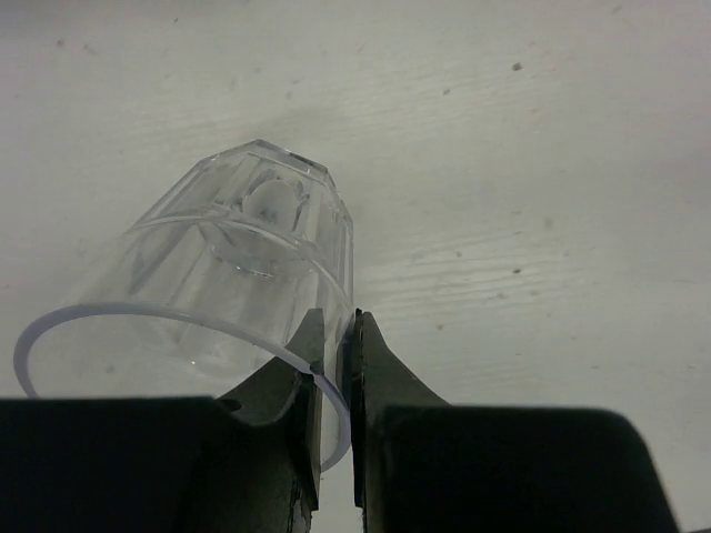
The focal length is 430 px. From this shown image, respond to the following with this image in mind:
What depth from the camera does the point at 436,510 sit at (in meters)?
0.031

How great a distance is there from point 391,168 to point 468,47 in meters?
0.067

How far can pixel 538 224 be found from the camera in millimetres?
224

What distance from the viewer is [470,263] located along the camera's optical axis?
0.225 m

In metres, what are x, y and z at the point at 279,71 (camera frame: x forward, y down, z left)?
(0.200, -0.092, 0.039)

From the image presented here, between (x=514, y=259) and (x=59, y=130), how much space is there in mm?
229

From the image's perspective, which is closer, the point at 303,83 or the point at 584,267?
the point at 303,83

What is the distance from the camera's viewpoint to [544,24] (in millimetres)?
205

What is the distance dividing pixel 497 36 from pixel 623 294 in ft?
0.496

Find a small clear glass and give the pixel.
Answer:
(222, 294)

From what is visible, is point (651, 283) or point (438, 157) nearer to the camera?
point (438, 157)

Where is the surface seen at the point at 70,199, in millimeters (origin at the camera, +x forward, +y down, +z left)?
(204, -34, 139)

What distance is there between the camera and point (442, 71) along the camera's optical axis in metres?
0.205

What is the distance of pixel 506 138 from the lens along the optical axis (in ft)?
0.701

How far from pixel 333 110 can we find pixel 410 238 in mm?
72

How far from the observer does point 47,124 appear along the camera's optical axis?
0.197m

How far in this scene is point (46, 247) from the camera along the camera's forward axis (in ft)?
0.681

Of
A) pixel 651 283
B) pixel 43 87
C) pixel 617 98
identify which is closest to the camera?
pixel 43 87
